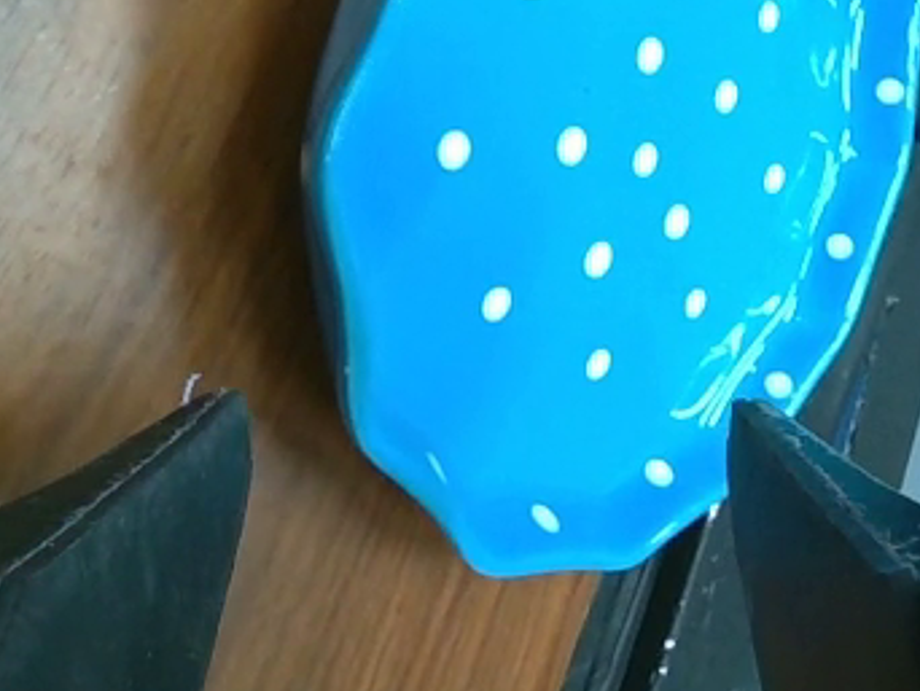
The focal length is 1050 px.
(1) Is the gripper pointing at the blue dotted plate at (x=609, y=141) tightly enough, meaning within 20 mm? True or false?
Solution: false
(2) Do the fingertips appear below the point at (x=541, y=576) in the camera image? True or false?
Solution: false
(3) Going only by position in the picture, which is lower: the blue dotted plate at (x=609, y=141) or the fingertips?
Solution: the fingertips
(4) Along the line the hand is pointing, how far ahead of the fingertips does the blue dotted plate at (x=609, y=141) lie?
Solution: approximately 94 mm
